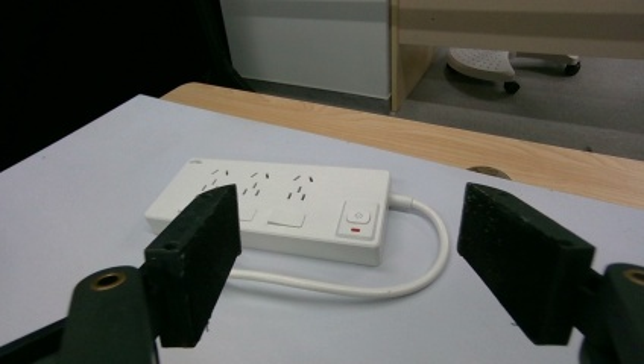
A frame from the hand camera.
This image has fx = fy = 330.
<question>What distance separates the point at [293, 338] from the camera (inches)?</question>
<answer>9 inches, roughly.</answer>
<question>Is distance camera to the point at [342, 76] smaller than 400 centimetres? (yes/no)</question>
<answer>Yes.</answer>
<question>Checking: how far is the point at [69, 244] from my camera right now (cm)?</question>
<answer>The point at [69, 244] sits about 32 centimetres away.</answer>
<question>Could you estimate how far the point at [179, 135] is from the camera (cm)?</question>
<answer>About 44 centimetres from the camera.</answer>
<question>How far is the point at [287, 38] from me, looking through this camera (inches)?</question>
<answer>About 62 inches from the camera.</answer>
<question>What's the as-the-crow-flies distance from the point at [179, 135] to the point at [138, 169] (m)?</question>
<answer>~0.07 metres</answer>
